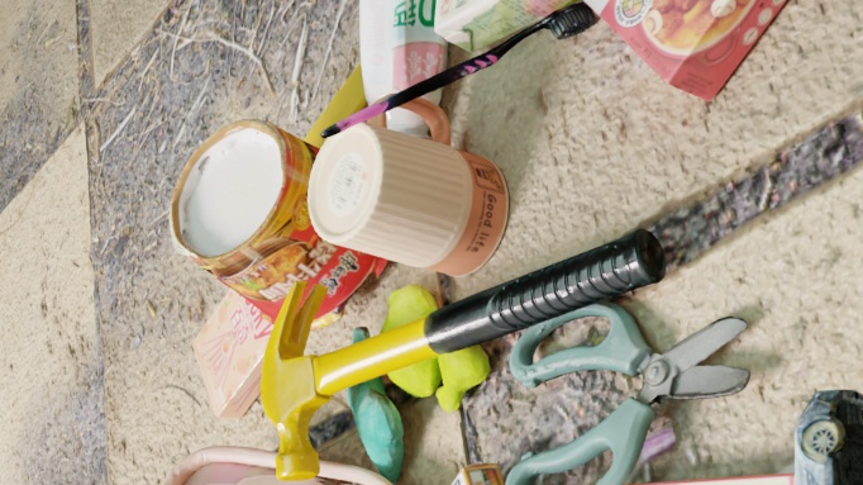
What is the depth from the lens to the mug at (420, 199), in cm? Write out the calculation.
Opposite edges: (307, 190), (508, 191)
Actual span across the line of sight ≈ 13.1 cm
Span in pixels = √((508 - 307)² + (191 - 190)²) = 201 px
Focal length ≈ 1160 px
Depth = focal length × actual span / span in pixels = 1160 × 13.1 / 201 = 75.6 cm
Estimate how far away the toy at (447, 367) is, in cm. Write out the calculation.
Opposite edges: (390, 293), (476, 386)
Actual span across the line of sight ≈ 8.4 cm
Span in pixels = √((476 - 390)² + (386 - 293)²) = 127 px
Depth = focal length × actual span / span in pixels = 1160 × 8.4 / 127 = 76.7 cm
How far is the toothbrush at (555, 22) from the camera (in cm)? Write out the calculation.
Opposite edges: (323, 131), (595, 13)
Actual span across the line of sight ≈ 18.2 cm
Span in pixels = √((595 - 323)² + (131 - 13)²) = 296 px
Depth = focal length × actual span / span in pixels = 1160 × 18.2 / 296 = 71.3 cm
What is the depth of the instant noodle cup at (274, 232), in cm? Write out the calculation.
Opposite edges: (201, 145), (338, 308)
Actual span across the line of sight ≈ 15.4 cm
Span in pixels = √((338 - 201)² + (308 - 145)²) = 213 px
Depth = focal length × actual span / span in pixels = 1160 × 15.4 / 213 = 83.9 cm
